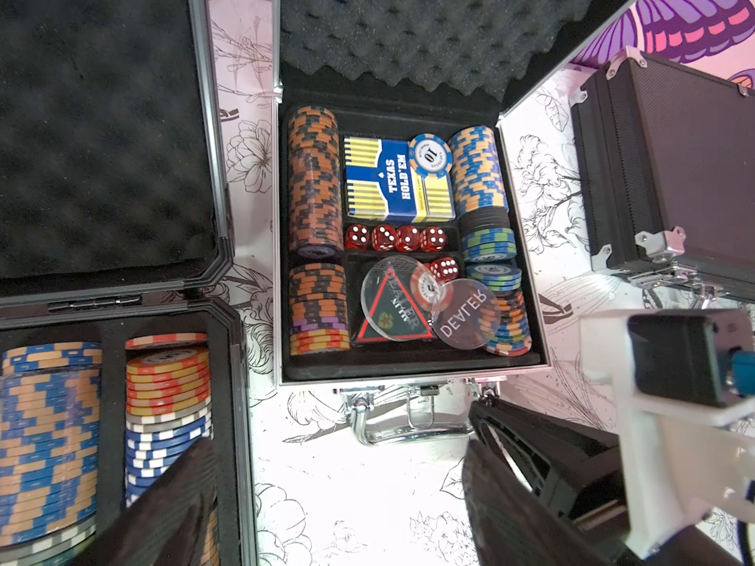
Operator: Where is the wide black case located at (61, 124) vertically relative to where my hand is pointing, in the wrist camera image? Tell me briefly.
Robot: A correction of 81 millimetres up.
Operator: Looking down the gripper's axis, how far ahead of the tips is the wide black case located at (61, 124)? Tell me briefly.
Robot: 107 millimetres more.
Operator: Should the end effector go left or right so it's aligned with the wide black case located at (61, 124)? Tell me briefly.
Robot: left
